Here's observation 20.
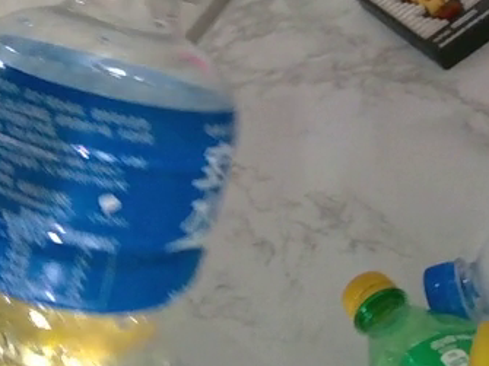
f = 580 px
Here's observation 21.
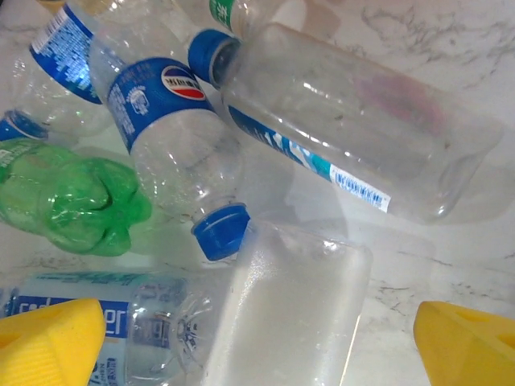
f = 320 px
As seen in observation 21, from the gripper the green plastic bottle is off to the left.
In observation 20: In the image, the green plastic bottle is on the right.
